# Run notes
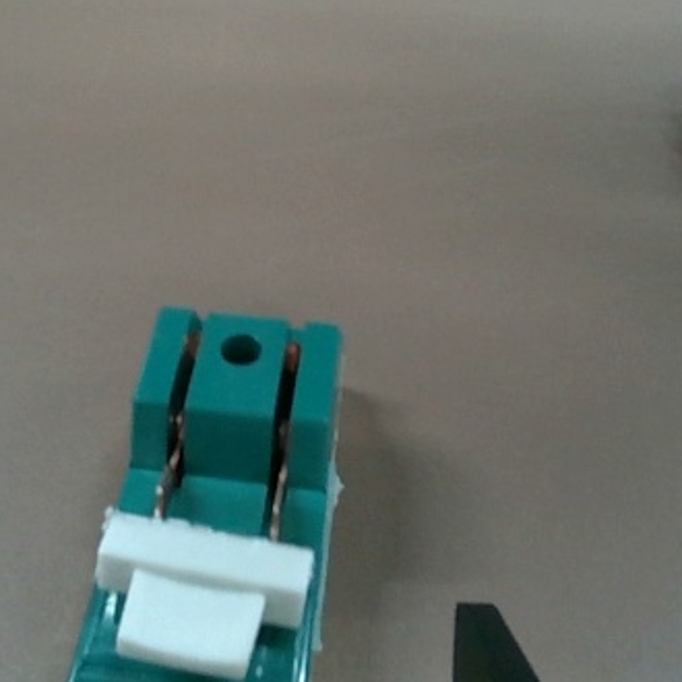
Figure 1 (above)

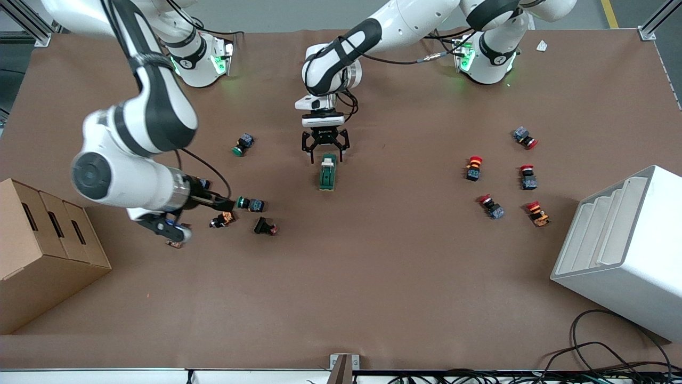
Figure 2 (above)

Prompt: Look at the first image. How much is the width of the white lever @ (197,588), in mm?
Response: 24

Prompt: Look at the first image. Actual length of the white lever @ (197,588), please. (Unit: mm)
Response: 37

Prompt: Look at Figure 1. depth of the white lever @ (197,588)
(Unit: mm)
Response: 137

